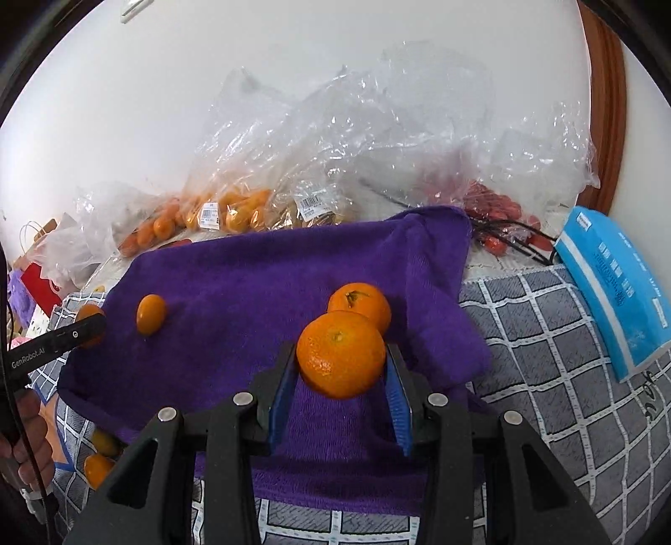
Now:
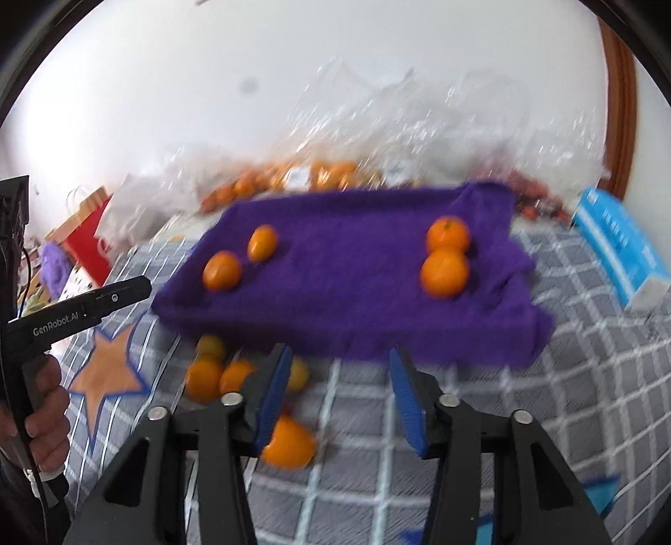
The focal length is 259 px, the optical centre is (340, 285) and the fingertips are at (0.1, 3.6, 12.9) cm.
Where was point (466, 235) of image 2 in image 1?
[383, 307]
